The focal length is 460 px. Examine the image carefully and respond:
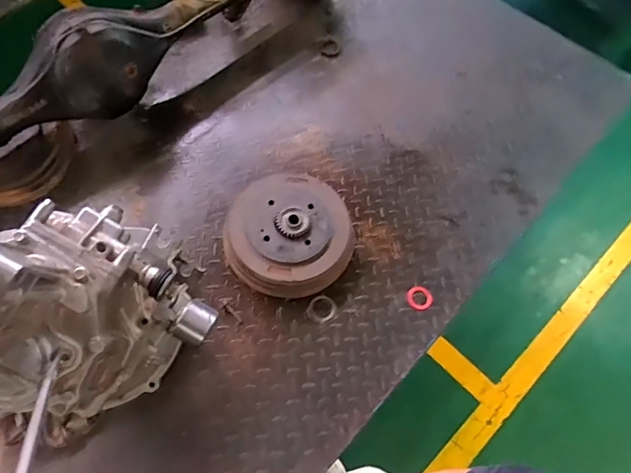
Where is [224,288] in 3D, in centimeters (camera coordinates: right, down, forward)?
(-18.1, 10.3, 89.3)

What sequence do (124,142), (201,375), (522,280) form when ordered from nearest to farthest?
(201,375) < (124,142) < (522,280)

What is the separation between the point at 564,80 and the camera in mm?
1216

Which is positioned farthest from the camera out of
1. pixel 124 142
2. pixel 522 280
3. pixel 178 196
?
pixel 522 280

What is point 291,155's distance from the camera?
1078 mm

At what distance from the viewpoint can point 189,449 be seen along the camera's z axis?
76.8cm

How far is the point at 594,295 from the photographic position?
1674 mm

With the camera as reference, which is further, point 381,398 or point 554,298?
point 554,298

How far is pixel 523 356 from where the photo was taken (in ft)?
5.123

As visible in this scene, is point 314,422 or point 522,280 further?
point 522,280

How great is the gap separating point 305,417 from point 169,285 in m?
0.395

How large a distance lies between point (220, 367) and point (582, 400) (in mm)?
1490

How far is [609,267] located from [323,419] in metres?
1.445

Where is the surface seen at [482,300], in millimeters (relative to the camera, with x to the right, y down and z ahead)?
(615, 236, 1727)

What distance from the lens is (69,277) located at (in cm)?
46.7

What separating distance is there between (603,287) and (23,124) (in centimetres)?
182.1

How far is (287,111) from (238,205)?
0.338 metres

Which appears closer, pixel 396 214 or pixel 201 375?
pixel 201 375

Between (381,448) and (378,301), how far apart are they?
78.3 cm

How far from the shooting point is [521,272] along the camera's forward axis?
169.5 cm

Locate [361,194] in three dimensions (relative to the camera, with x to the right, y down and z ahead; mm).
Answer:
(102, -94, 1030)

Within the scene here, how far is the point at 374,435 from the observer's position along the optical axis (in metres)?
1.494

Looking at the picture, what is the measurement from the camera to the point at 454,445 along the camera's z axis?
1449 millimetres
